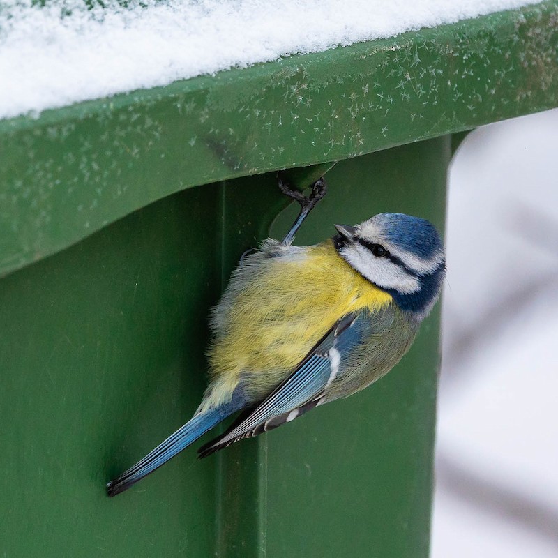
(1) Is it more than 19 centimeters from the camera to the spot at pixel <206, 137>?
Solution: Yes
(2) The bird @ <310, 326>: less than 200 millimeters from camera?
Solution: No
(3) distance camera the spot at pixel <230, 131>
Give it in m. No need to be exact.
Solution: 0.31
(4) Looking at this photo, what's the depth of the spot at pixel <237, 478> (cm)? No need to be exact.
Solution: 38
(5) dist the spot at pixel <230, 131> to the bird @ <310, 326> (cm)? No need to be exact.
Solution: 11
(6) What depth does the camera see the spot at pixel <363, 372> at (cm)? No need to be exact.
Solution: 40
